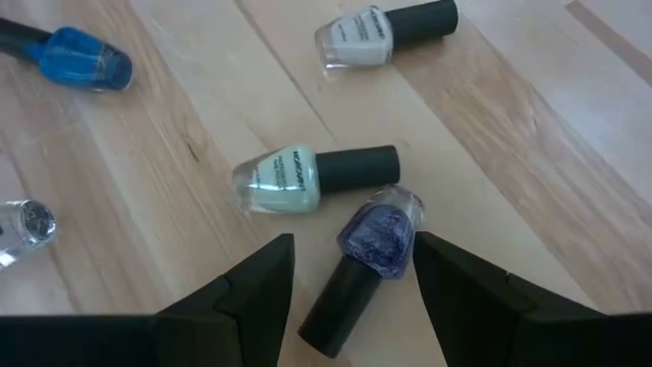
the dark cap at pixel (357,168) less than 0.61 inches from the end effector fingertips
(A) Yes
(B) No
B
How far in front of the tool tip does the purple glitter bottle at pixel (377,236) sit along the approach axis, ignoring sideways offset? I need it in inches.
0.3 inches
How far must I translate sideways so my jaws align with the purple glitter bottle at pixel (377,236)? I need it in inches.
0.3 inches to the right
